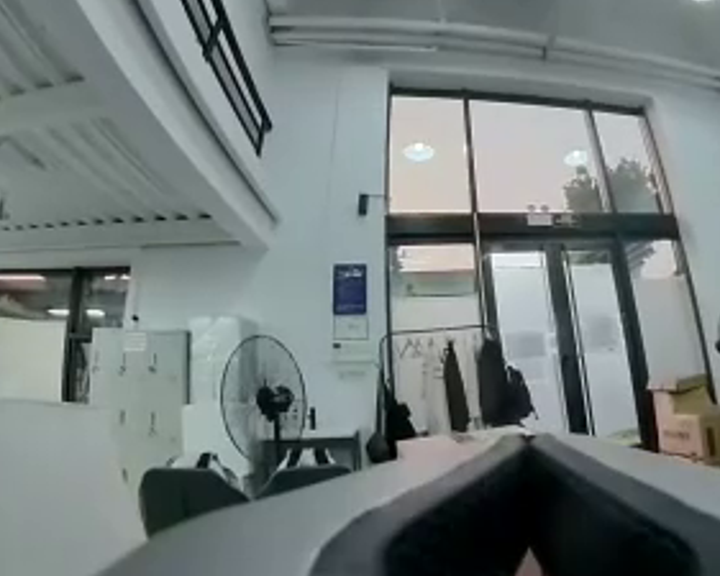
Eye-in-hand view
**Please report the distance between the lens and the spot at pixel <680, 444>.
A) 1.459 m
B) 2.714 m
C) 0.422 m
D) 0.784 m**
B)

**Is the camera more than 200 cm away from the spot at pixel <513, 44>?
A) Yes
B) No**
A)

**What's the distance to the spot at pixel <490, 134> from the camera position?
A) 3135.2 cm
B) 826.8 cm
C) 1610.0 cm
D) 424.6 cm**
D)

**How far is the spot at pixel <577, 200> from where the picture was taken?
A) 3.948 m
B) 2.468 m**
A)

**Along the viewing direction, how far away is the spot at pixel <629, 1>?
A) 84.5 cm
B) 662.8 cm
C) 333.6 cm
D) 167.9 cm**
C)

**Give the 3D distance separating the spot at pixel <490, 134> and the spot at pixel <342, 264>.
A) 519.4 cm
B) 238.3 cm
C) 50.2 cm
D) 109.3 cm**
B)

